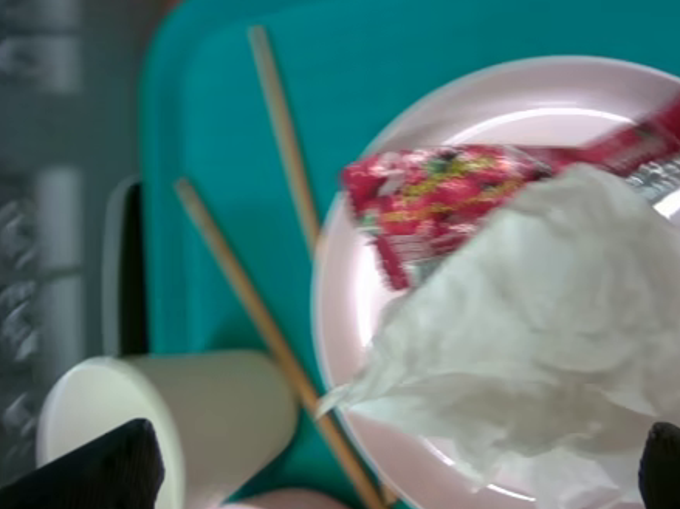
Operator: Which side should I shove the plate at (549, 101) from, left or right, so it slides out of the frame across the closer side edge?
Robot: Left
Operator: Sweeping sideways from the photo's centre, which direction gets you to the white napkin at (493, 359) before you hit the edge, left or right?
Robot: Right
